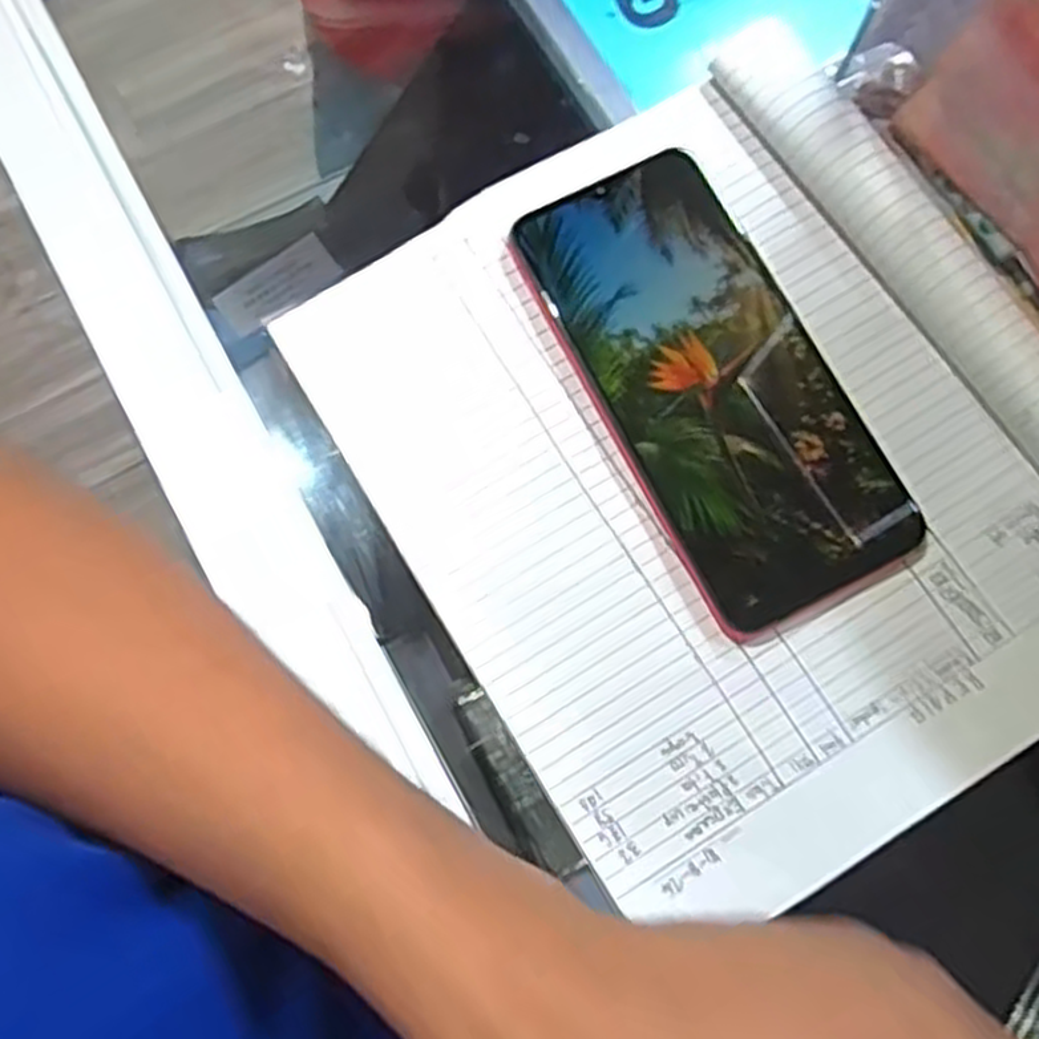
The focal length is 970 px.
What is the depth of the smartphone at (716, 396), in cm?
32.1
